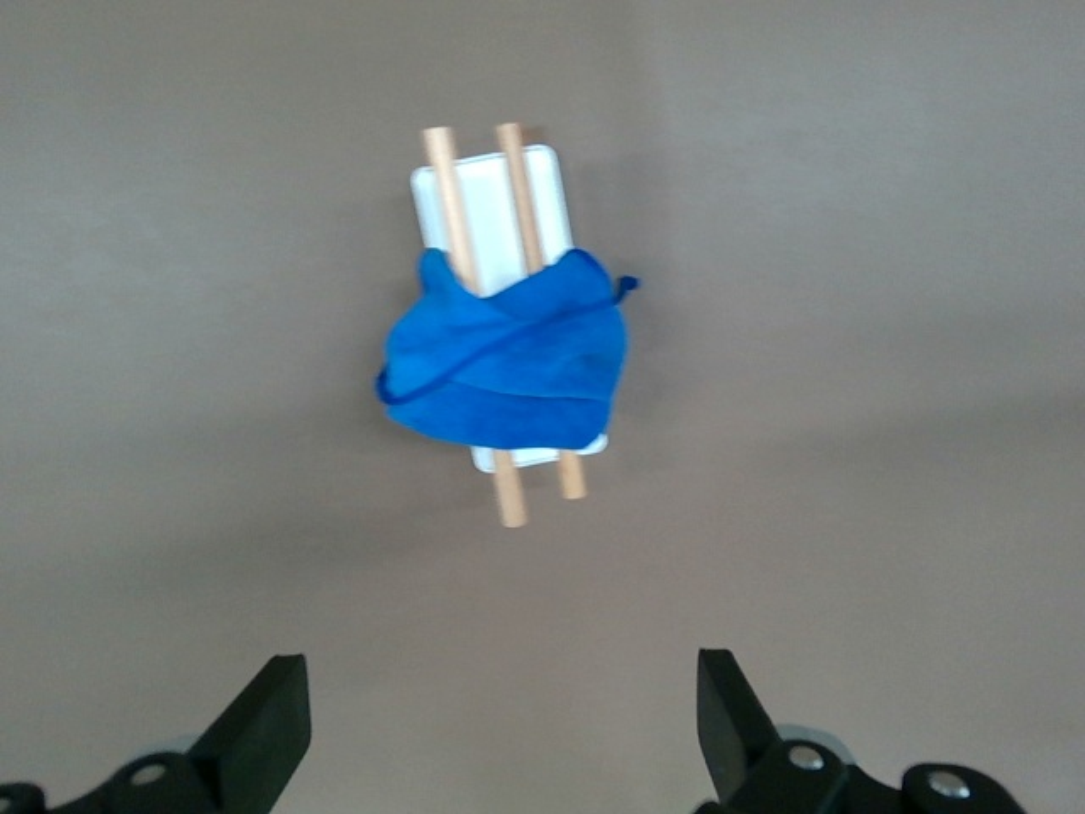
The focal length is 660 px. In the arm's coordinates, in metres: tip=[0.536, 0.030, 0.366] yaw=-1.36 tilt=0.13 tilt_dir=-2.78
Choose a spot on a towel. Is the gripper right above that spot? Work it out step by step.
Towel: pixel (506, 356)
Going straight down, the gripper lands at: (522, 431)
Gap right in the picture ≈ -0.008 m
Gap up in the picture ≈ 0.048 m
Picture right, in the arm's axes = (cos(yaw), sin(yaw)) = (cos(-1.36), sin(-1.36)) = (0.209, -0.978)
Picture up, in the arm's axes = (-sin(yaw), cos(yaw)) = (0.978, 0.209)
Move = gap right · picture right + gap up · picture up = -0.008 · (0.209, -0.978) + 0.048 · (0.978, 0.209) = (0.045, 0.018) m
Target = tip + move = (0.536, 0.030) + (0.045, 0.018) = (0.581, 0.048) m
Length of the move = √(0.045² + 0.018²) = 0.048 m
Lined up (within 0.02 m)? 0.048 ≥ 0.02, so no
